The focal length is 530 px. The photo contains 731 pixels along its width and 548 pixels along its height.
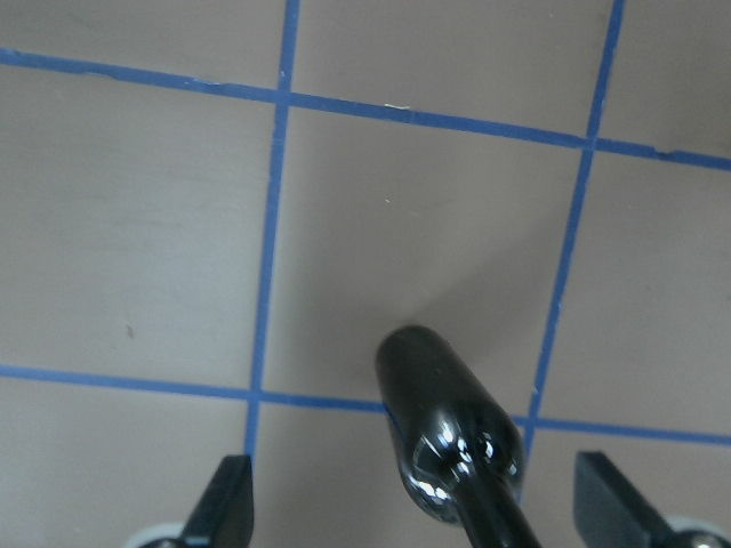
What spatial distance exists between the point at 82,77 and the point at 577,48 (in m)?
0.369

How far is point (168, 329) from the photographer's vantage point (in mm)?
426

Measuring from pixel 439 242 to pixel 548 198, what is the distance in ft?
0.312

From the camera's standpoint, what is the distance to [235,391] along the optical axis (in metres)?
0.440

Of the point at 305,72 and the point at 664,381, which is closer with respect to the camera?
the point at 305,72

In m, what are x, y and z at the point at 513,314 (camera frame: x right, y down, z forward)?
(0.120, 0.035, 0.443)

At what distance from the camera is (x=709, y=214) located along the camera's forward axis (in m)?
0.437

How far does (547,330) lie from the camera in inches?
17.65

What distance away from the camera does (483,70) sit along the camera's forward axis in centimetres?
40.1

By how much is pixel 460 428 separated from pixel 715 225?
311 mm

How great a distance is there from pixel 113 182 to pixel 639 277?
429mm

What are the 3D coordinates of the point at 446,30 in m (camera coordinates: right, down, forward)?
(0.056, -0.181, 0.393)

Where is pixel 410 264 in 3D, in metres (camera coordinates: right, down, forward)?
(0.032, -0.007, 0.428)

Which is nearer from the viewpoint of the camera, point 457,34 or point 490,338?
point 457,34

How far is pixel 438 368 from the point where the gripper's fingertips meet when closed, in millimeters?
187

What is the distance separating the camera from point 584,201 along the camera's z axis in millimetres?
427

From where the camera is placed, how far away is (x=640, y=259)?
1.446ft

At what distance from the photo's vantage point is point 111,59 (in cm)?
38.2

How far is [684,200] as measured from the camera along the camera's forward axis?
43.3cm

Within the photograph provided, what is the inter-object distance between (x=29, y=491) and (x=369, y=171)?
39.3cm

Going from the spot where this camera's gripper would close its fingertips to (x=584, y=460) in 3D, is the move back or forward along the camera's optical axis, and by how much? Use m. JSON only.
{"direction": "back", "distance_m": 0.021}

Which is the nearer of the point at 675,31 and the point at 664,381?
the point at 675,31

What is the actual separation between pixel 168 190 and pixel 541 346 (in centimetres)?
32.9

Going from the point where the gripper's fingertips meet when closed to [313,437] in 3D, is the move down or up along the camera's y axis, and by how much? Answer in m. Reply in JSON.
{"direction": "down", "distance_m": 0.083}

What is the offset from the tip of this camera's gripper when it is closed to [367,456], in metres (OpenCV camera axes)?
(-0.015, 0.101, 0.300)
